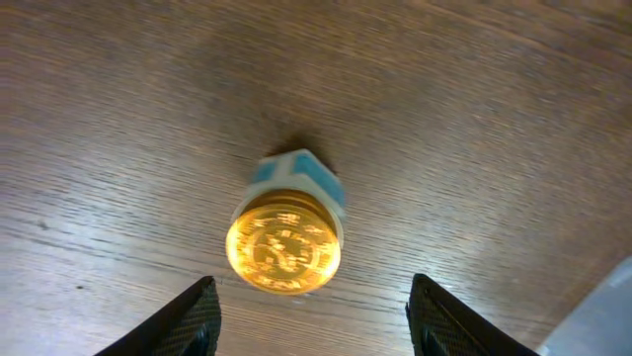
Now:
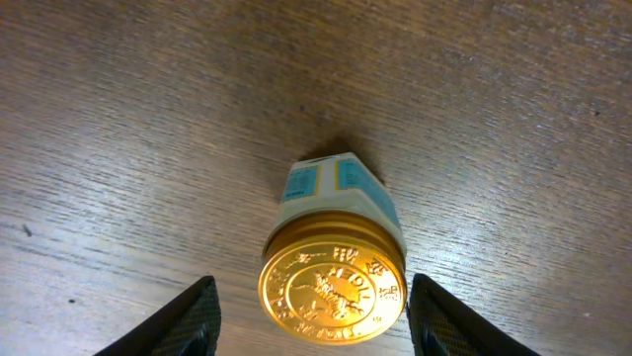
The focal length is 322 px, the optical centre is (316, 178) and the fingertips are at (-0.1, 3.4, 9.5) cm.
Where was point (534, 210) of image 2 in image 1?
[459, 191]
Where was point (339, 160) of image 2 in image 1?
[295, 155]
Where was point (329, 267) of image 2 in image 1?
[280, 230]
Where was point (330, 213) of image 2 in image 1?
[280, 190]
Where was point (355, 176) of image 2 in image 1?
[305, 166]
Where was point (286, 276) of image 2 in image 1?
[248, 238]
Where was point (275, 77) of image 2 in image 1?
[242, 91]
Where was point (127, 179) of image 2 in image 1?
[126, 177]
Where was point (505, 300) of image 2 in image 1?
[448, 271]
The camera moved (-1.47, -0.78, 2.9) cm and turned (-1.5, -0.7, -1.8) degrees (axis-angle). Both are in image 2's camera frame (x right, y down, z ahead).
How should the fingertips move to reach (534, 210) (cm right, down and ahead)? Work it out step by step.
In image 1: (459, 191)
Lens distortion: small
With the camera's turn undone = (459, 191) rotated by (1.5, 0.7, 1.8) degrees = (463, 187)
Shift in x = 463 − 534 = -71 px
Pixels from centre = 463 − 316 = 147 px
Depth = (focal length × move right − pixels from centre × move ahead) / shift = (322 × (-1.47) − 147 × 2.9) / (-71) = (-473.34 − 426.3) / (-71) = -899.64 / (-71) = 12.7 cm
Right of the camera = (x − centre x) × depth / focal length = (534 − 316) × 12.7 / 322 = 8.6 cm
Down from the camera = (y − centre y) × depth / focal length = (210 − 178) × 12.7 / 322 = 1.3 cm
Offset = (right, down, depth) − fingertips = (8.6, 1.3, 12.7) − (-0.1, 3.4, 9.5) = (8.7, -2.1, 3.2) cm
If I closed now, would that point be between the fingertips? no
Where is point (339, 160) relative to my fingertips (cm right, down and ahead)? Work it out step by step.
In image 1: (295, 155)
Lens distortion: small
With the camera's turn undone = (295, 155) rotated by (1.5, 0.7, 1.8) degrees = (300, 146)
Shift in x = 300 − 339 = -39 px
Pixels from centre = 300 − 316 = -16 px
Depth = (focal length × move right − pixels from centre × move ahead) / shift = (322 × (-1.47) − (-16) × 2.9) / (-39) = (-473.34 − (-46.4)) / (-39) = -426.94 / (-39) = 10.9 cm
Right of the camera = (x − centre x) × depth / focal length = (339 − 316) × 10.9 / 322 = 0.8 cm
Down from the camera = (y − centre y) × depth / focal length = (160 − 178) × 10.9 / 322 = -0.6 cm
Offset = (right, down, depth) − fingertips = (0.8, -0.6, 10.9) − (-0.1, 3.4, 9.5) = (0.9, -4.0, 1.4) cm
If I closed now, would that point be between the fingertips? no
